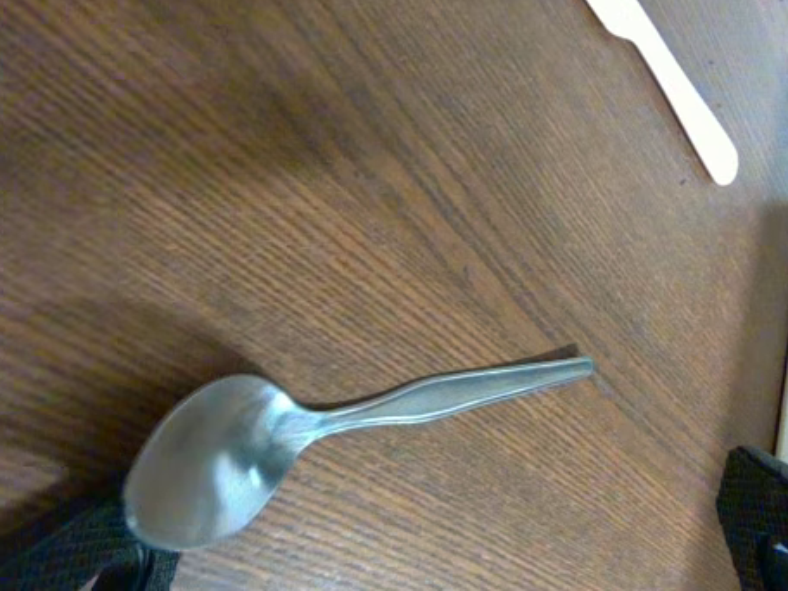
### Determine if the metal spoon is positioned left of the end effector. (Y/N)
Y.

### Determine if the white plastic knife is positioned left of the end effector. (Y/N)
N.

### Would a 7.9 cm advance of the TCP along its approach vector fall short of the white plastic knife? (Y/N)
Y.

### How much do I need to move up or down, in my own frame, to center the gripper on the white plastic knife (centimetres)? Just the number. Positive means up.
+7.2

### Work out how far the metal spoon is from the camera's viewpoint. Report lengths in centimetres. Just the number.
9.8

